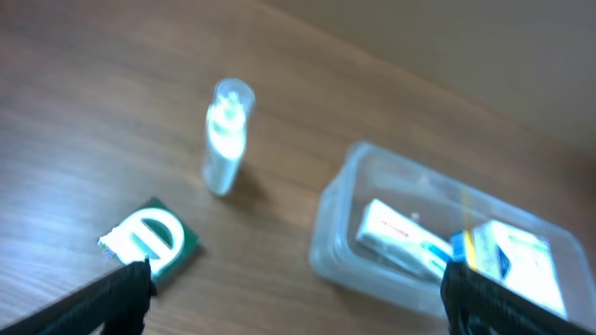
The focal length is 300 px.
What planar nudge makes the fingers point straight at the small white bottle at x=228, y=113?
Go 57 millimetres to the left and 4 millimetres up.

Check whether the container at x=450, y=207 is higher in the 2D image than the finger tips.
Yes.

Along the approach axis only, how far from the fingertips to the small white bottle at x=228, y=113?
Around 171 millimetres to go.

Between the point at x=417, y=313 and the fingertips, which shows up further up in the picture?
The fingertips are further up in the picture.

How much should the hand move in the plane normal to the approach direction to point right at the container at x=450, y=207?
The sideways and vertical offset from the gripper's axis to the container at x=450, y=207 is 185 millimetres to the right and 134 millimetres down.

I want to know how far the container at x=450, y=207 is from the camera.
Looks like 368 millimetres.

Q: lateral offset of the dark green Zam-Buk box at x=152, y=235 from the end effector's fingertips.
Should be 133 millimetres to the left.

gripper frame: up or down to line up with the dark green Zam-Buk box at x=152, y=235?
In gripper coordinates, the vertical direction toward the dark green Zam-Buk box at x=152, y=235 is down.

